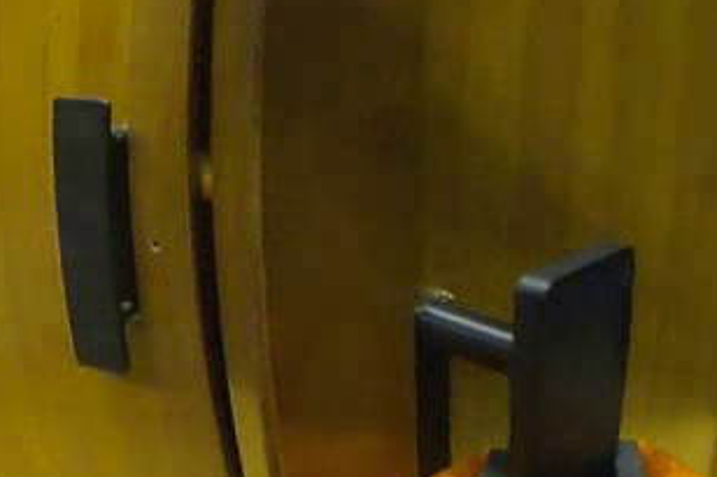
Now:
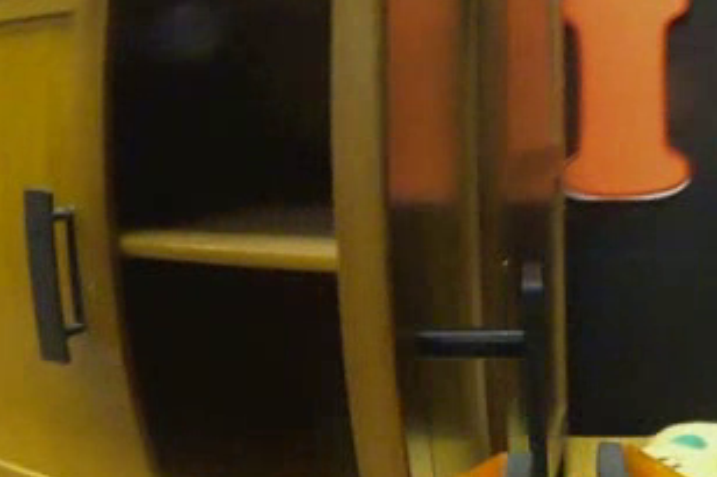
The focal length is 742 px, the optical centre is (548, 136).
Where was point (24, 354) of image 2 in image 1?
[24, 348]
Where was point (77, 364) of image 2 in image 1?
[120, 364]
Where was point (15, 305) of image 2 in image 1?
[9, 278]
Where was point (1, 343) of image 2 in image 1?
out of view
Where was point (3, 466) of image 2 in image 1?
out of view
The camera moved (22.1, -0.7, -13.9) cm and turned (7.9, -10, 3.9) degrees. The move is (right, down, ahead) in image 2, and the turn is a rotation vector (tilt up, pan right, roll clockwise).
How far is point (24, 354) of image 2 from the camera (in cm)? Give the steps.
Same point in image 1: (24, 348)
Lens distortion: too large to triangulate
Depth by eye ≈ 50.0 cm
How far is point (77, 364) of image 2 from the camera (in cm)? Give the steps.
Same point in image 1: (120, 364)
Lens distortion: too large to triangulate
Depth by eye ≈ 49.2 cm
